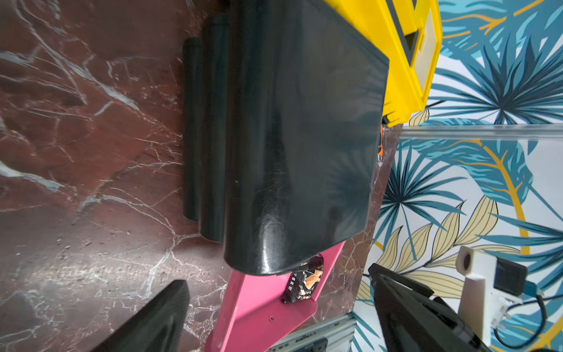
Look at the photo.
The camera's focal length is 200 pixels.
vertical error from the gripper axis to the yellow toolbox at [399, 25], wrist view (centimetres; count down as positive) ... -13.4
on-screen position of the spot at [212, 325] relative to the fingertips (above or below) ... below
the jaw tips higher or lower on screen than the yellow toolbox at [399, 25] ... lower
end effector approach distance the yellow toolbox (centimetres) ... 23.7
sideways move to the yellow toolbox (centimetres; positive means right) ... +15.0
